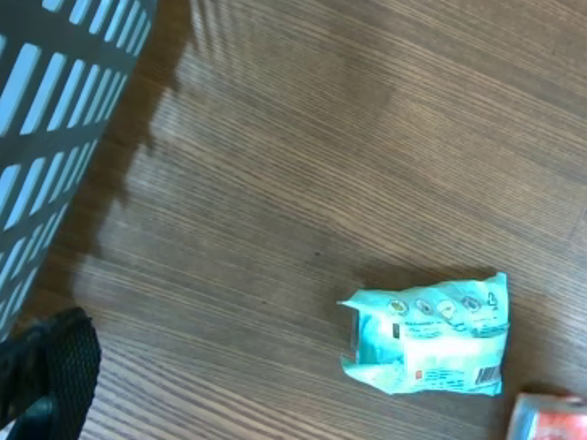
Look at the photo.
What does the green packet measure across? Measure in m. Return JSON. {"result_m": 0.061}
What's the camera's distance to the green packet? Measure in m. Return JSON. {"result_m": 0.315}
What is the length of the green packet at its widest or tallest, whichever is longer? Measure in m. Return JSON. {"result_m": 0.098}
